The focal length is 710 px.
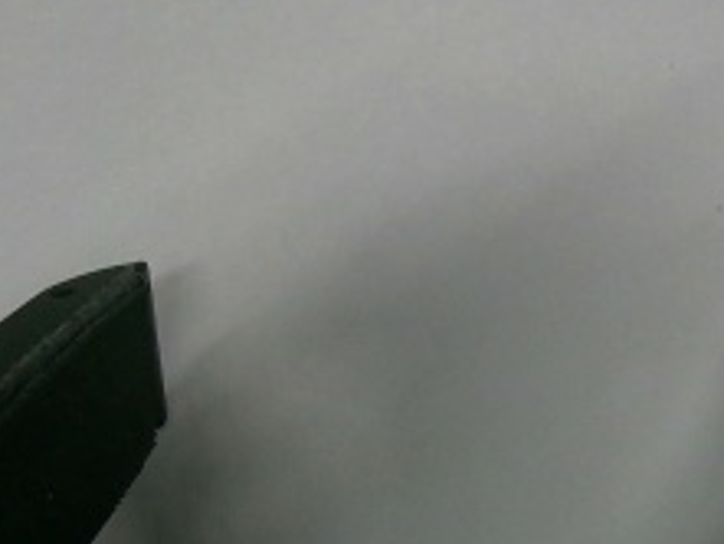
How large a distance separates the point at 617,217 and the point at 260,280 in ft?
0.20

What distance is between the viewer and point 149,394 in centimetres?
9.4

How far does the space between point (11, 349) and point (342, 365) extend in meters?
0.05

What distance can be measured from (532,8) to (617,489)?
0.09 m

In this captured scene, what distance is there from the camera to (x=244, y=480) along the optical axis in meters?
0.11

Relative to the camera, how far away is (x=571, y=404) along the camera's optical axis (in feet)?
0.36

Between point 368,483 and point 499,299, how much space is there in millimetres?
36

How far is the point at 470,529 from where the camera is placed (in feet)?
0.34

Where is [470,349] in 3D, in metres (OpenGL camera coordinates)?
(0.018, -0.012, -0.114)

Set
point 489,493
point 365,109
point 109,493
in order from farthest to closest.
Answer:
point 365,109 > point 489,493 > point 109,493

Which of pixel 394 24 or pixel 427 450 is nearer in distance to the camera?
pixel 427 450

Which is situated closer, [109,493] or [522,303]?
[109,493]

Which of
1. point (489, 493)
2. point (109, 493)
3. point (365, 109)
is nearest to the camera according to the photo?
point (109, 493)

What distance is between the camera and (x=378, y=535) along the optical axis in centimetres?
10.6

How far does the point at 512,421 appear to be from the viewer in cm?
11.0

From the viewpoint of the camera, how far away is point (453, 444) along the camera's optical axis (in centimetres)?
10.9

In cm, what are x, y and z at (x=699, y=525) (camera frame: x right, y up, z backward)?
(4.9, -3.7, -10.1)

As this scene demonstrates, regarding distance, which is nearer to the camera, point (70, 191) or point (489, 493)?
point (489, 493)

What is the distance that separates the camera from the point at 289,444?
11.2cm

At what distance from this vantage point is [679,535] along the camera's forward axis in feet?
0.33

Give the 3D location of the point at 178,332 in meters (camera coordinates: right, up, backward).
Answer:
(-0.030, -0.010, -0.122)

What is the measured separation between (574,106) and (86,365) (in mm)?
94
